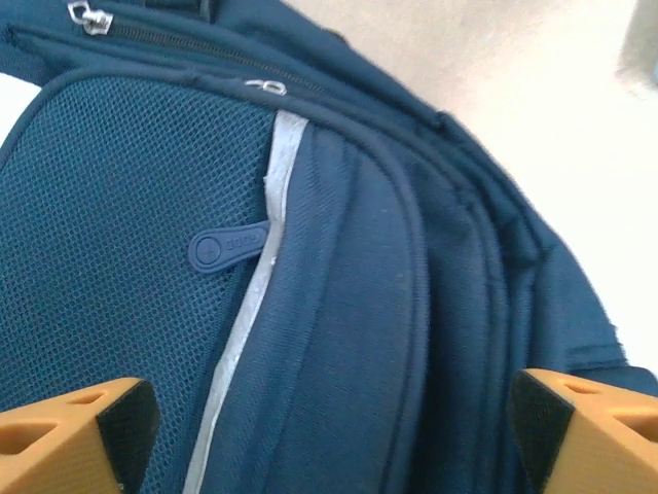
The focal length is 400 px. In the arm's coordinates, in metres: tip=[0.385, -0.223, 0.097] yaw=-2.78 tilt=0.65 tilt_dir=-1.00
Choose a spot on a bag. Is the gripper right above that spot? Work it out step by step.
Bag: at (332, 318)
Where the gripper would land: (333, 384)
Error right in the picture ≈ 0.000 m
Error up in the picture ≈ 0.016 m
Picture right, in the arm's axes = (cos(yaw), sin(yaw)) = (cos(-2.78), sin(-2.78)) = (-0.935, -0.354)
Picture up, in the arm's axes = (-sin(yaw), cos(yaw)) = (0.354, -0.935)
Move = error right × picture right + error up × picture up = 0.000 × (-0.935, -0.354) + 0.016 × (0.354, -0.935) = (0.006, -0.015) m
Target = tip + move = (0.385, -0.223) + (0.006, -0.015) = (0.391, -0.238) m
Length of the move = √(0.006² + (-0.015)²) = 0.016 m
Lined up (within 0.02 m)? 0.016 < 0.02, so yes
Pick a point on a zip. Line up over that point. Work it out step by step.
Zip: at (99, 23)
Where the gripper would land: (333, 384)
Error right in the picture ≈ -0.099 m
Error up in the picture ≈ 0.132 m
Picture right, in the arm's axes = (cos(yaw), sin(yaw)) = (cos(-2.78), sin(-2.78)) = (-0.935, -0.354)
Picture up, in the arm's axes = (-sin(yaw), cos(yaw)) = (0.354, -0.935)
Move = error right × picture right + error up × picture up = -0.099 × (-0.935, -0.354) + 0.132 × (0.354, -0.935) = (0.139, -0.088) m
Target = tip + move = (0.385, -0.223) + (0.139, -0.088) = (0.524, -0.311) m
Length of the move = √(0.139² + (-0.088)²) = 0.165 m
Lined up to begin with (within 0.02 m)? 0.165 ≥ 0.02, so no
